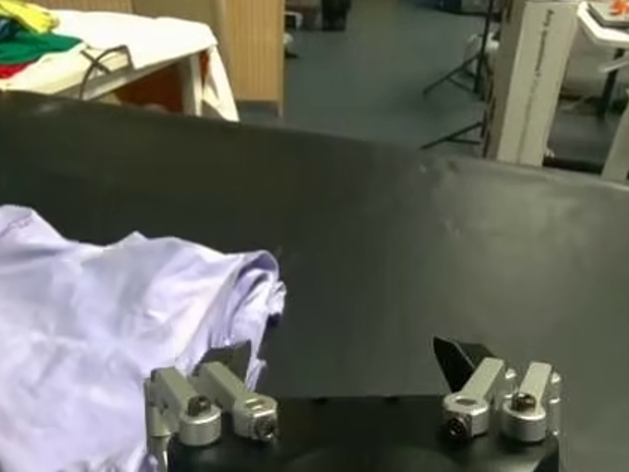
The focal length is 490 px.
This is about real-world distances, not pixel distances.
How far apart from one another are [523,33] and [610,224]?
889 millimetres

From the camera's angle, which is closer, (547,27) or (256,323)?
(256,323)

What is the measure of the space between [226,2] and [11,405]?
8.170 ft

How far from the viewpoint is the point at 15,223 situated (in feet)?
1.23

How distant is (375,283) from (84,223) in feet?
0.92

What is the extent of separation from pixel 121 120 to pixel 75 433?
1.689ft

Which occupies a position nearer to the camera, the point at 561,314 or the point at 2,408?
the point at 2,408

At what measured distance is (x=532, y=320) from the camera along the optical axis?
34.7 cm

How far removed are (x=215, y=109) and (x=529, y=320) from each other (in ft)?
3.85

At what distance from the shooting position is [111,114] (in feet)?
2.29

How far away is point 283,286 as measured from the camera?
374mm

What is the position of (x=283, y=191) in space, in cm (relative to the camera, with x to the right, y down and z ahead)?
(-3.2, -4.5, 50.6)

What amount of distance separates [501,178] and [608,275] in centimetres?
16.8

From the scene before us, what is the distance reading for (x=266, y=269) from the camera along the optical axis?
0.35 metres

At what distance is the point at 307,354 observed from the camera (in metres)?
0.33

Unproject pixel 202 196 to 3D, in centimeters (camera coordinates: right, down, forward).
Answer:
(-11.3, -4.0, 50.0)

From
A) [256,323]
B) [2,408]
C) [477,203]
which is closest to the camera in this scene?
[2,408]

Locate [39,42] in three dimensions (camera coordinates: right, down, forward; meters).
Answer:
(-0.521, -0.367, 0.932)

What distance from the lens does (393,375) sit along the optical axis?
0.31m

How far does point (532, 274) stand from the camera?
39.0cm

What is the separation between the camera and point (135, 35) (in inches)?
43.36

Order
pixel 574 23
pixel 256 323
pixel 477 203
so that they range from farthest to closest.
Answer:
1. pixel 574 23
2. pixel 477 203
3. pixel 256 323

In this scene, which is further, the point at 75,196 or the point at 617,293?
the point at 75,196
